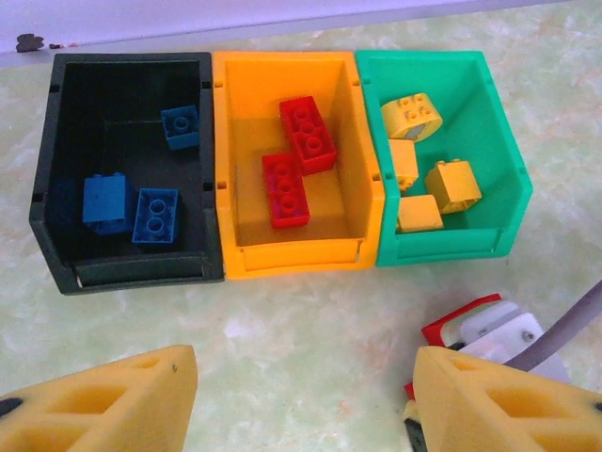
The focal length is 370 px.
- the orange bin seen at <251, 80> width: 11.9 cm
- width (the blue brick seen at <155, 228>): 3.4 cm
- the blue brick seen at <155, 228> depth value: 30.8 cm
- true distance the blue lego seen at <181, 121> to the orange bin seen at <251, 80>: 7.7 cm
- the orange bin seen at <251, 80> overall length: 18.1 cm
